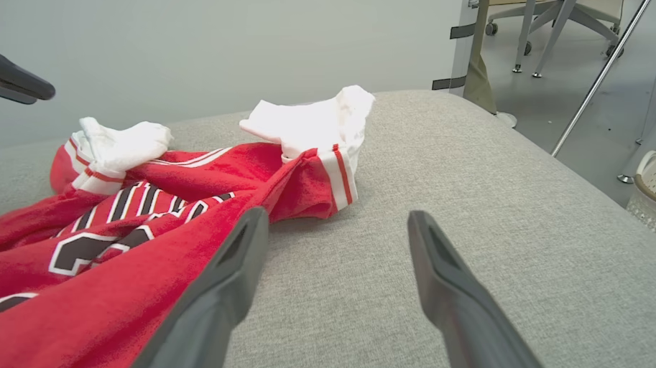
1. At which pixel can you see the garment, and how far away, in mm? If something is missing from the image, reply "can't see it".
(80, 267), 196 millimeters
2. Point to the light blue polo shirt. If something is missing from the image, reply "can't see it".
can't see it
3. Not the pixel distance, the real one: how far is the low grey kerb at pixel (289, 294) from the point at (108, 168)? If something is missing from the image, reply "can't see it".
can't see it
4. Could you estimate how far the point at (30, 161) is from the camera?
~363 millimeters
